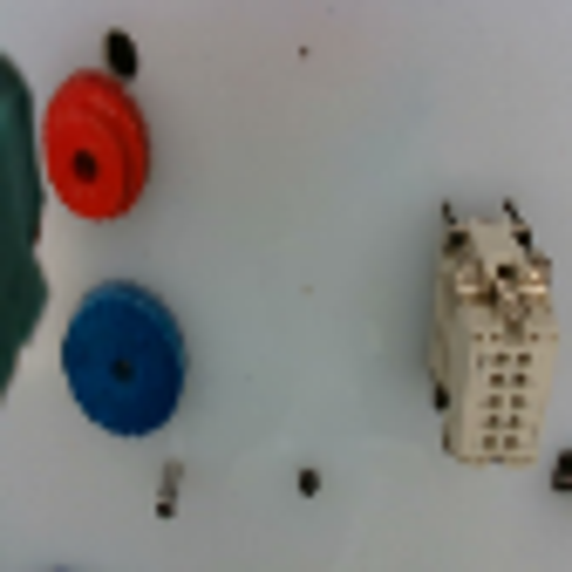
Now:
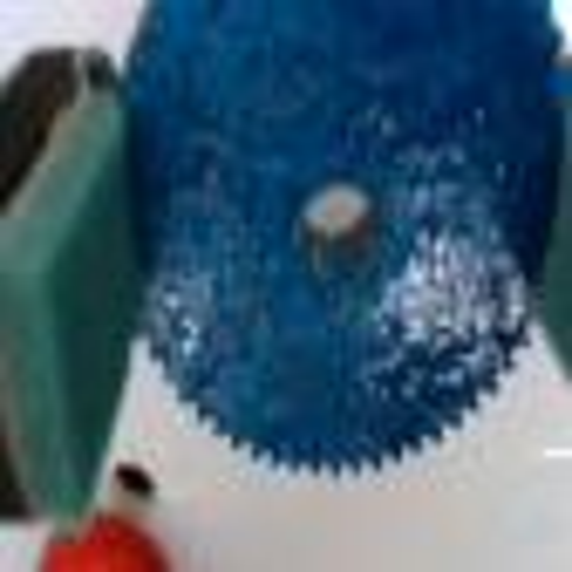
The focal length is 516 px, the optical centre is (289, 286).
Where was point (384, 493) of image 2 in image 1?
out of view
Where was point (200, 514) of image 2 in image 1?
out of view
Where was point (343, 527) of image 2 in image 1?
out of view
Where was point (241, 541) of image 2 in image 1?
out of view
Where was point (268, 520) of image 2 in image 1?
out of view
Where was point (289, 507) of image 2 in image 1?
out of view
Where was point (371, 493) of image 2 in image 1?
out of view
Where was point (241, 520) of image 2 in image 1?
out of view
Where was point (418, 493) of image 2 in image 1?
out of view
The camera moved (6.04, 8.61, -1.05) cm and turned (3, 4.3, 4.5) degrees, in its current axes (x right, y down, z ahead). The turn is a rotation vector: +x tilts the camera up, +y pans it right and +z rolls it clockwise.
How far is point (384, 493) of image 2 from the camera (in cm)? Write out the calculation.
Same point in image 1: out of view, so can't triangulate
Depth ≈ 34.8 cm
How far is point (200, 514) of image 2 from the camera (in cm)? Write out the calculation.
Same point in image 1: out of view, so can't triangulate
Depth ≈ 35.7 cm
